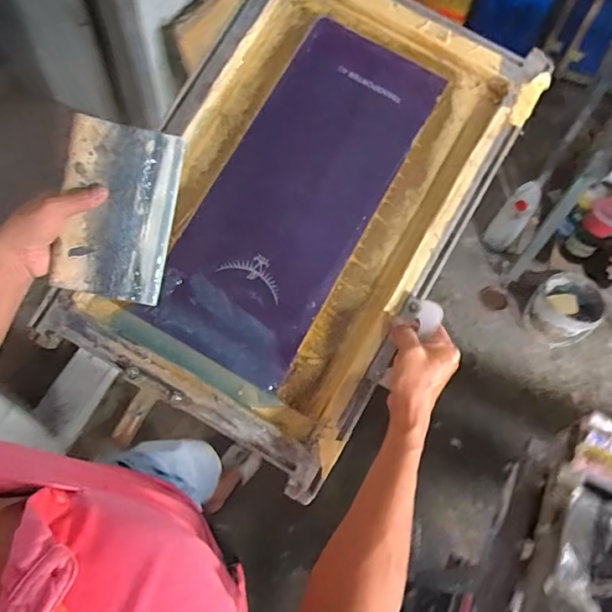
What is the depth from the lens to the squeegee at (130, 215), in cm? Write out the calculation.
Edge pixels: (133, 126), (102, 297)
Actual span across the line of sight ≈ 18.9 cm
Span in pixels = √((133 − 102)² + (297 − 126)²) = 174 px
Focal length ≈ 470 px
Distance from the camera = focal length × actual span / span in pixels = 470 × 18.9 / 174 = 51.1 cm
